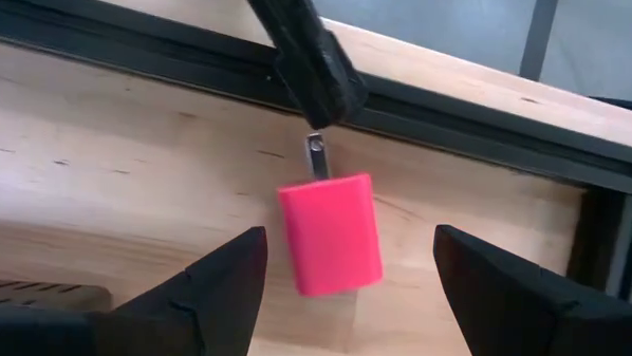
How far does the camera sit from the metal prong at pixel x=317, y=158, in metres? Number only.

0.140

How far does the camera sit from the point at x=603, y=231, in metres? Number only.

0.152

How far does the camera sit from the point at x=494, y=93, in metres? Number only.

0.144

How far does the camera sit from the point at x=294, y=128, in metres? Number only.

0.142

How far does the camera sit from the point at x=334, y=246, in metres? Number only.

0.121

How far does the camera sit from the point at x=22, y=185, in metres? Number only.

0.130

